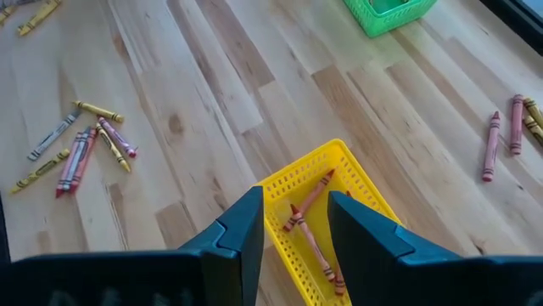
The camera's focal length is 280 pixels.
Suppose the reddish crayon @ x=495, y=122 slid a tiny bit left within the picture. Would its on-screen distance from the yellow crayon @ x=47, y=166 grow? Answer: No.
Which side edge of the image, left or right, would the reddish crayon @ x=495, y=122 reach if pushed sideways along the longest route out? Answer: Left.
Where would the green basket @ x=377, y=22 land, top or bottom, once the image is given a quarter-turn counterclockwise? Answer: Top.
